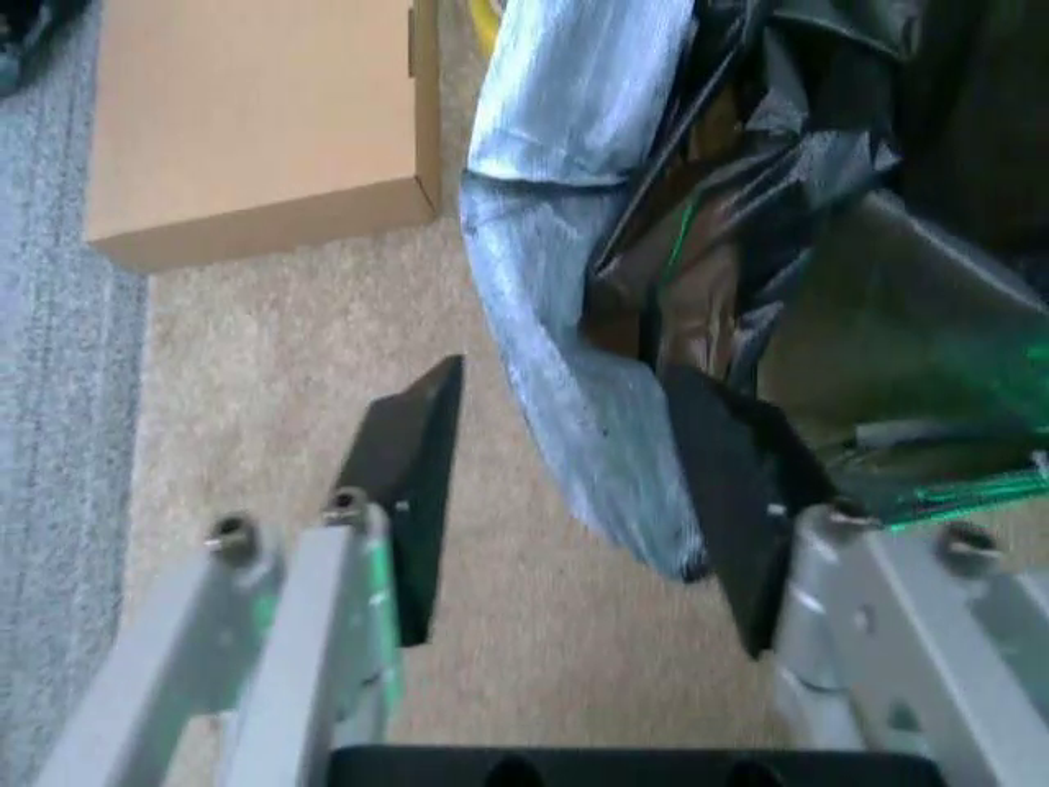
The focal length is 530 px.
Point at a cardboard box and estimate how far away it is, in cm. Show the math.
Location: (264, 127)
Opposite edges: (94, 136), (438, 136)
Span in the image = 438 - 94 = 344 px
Physical span ≈ 29.7 cm
Distance = focal length * physical span / span in the image = 530 * 29.7 / 344 = 45.8 cm
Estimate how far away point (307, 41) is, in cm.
43.4
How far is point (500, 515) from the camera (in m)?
0.405
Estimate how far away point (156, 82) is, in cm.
45.2
